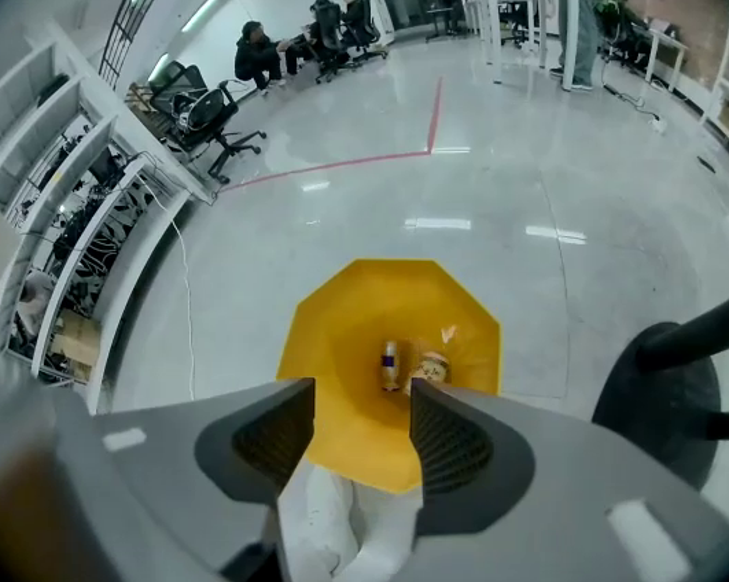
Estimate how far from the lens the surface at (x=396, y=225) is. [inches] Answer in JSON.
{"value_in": 23.9}
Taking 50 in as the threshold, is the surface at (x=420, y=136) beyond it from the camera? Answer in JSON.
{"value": false}
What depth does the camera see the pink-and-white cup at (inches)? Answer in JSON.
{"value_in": null}
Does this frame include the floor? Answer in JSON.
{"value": true}
